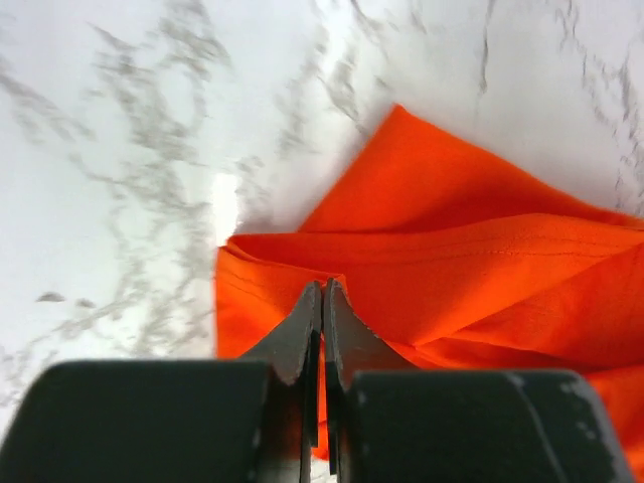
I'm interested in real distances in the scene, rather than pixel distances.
The estimated distance from pixel (226,296) to pixel (422,322) is 10.9 centimetres.
The depth at pixel (422,322) is 20.8 centimetres.
The picture puts pixel (261,177) at a depth of 21.3 centimetres.
The camera is separated from pixel (280,261) by 21.6 centimetres.
The distance from the camera to pixel (128,93) is 20.1 centimetres.
The distance of pixel (261,177) from pixel (280,261) is about 4.6 centimetres.
